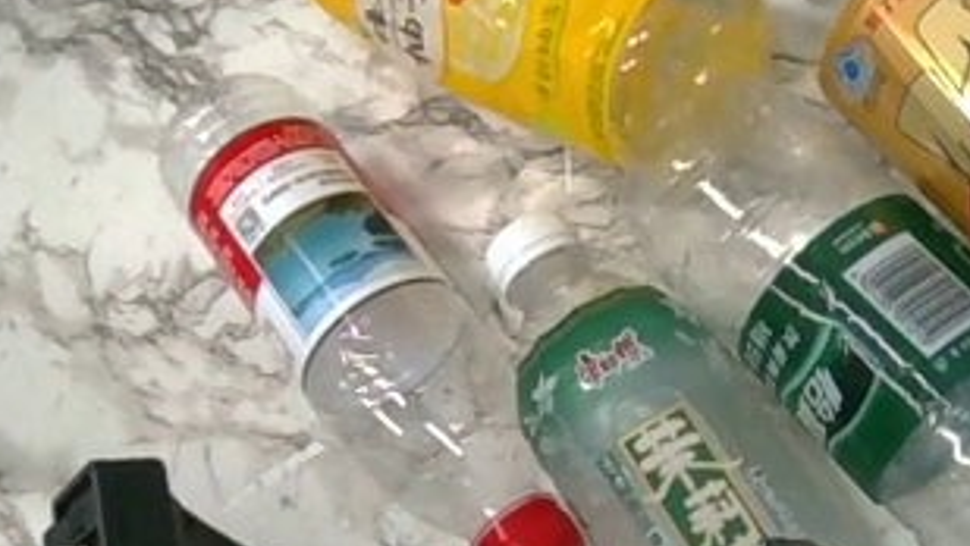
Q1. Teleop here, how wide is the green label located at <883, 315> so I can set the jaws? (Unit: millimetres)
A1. 61

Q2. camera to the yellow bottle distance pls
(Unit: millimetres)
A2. 393

